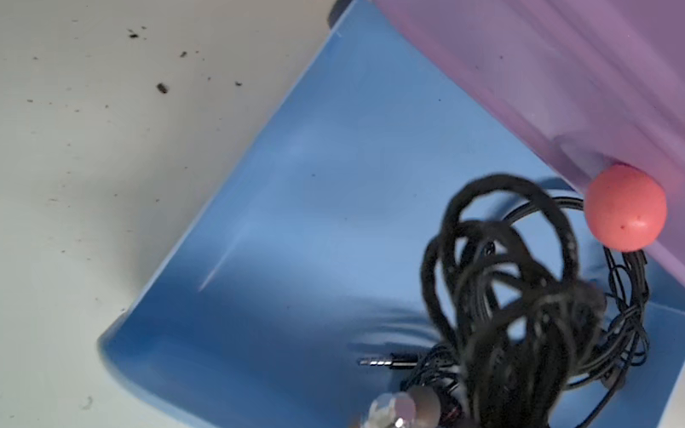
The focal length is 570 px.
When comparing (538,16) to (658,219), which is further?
(658,219)

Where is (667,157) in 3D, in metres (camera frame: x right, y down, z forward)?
(0.078, -0.012, 0.124)

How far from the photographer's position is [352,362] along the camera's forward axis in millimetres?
257

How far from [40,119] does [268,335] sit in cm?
10.8

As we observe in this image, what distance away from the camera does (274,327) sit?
9.94 inches

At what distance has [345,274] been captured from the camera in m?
0.256

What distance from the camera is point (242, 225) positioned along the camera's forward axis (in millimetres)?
248

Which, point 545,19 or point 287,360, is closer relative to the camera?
point 545,19

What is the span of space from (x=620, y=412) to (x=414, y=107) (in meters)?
0.158

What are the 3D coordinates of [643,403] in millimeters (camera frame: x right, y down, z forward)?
(130, 79, 236)

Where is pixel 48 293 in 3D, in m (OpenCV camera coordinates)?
(-0.095, 0.023, 0.241)

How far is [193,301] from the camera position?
246mm

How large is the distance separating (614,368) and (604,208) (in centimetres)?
13.1

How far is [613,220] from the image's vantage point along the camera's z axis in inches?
5.75

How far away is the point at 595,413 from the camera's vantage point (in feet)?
0.821

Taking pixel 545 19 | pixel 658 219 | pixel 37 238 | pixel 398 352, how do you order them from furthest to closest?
pixel 398 352 → pixel 37 238 → pixel 658 219 → pixel 545 19

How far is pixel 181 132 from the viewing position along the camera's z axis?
0.245 m

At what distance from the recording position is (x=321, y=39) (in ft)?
0.825

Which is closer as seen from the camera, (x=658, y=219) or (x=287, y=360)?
(x=658, y=219)

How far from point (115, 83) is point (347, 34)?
8.7 centimetres

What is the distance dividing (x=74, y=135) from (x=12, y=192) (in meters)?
0.025

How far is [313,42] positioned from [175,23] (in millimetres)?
51

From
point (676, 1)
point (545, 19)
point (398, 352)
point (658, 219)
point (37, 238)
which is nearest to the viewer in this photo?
point (676, 1)
